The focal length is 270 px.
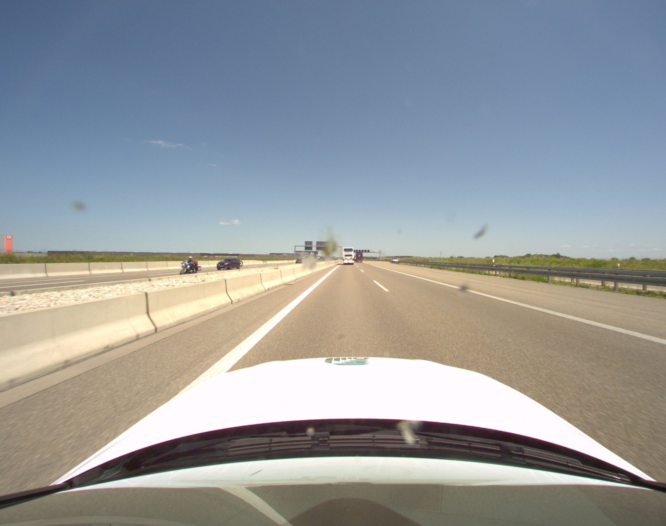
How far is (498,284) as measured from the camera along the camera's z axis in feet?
46.9

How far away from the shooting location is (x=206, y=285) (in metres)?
8.16

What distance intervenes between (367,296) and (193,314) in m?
6.01

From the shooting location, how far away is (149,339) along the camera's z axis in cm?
541

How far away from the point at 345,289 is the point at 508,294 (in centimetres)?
685

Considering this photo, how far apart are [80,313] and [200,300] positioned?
10.9 feet

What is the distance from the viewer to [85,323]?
178 inches

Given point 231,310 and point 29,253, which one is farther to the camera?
point 29,253

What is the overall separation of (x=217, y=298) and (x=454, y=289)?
989 centimetres

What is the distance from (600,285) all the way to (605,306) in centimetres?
706

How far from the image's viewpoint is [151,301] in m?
6.00

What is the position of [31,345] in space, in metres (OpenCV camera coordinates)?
(-4.05, 1.09, 3.81)

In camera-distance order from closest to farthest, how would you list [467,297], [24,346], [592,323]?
[24,346]
[592,323]
[467,297]

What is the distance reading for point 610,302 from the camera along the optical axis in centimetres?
824

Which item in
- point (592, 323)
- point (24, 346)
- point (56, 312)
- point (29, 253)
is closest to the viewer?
point (24, 346)

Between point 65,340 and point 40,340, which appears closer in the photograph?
point 40,340

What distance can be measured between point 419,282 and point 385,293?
5252 mm

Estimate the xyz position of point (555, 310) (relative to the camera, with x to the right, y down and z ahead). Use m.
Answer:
(6.08, 1.29, 7.14)

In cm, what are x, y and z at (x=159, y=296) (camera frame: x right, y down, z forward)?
(-390, 73, 624)

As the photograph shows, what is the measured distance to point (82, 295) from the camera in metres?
5.90

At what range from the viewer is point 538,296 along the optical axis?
32.0ft

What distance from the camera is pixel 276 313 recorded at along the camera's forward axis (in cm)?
761

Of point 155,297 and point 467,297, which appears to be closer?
point 155,297
